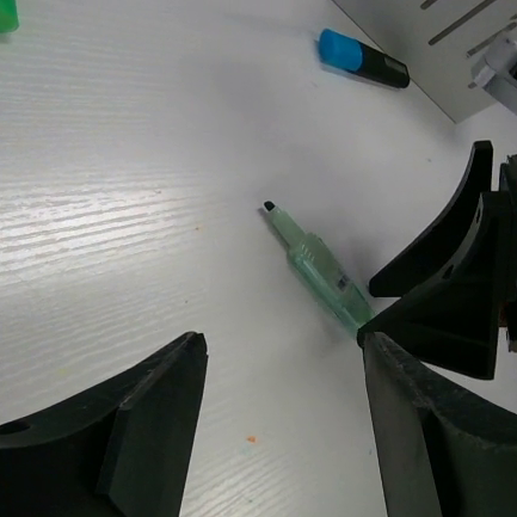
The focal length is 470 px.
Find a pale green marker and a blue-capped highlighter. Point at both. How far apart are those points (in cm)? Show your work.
Pale green marker: pixel (311, 256), depth: about 29.0 cm
Blue-capped highlighter: pixel (344, 53), depth: about 35.6 cm
Gap across the image: about 16.3 cm
Depth gap = 35.6 - 29.0 = 6.6 cm
Straight-line distance = sqrt(gap across the image^2 + depth gap^2) = sqrt(16.3^2 + 6.6^2) = 17.6 cm
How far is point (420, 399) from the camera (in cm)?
9.0
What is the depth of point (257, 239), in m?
0.277
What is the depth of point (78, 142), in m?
0.220
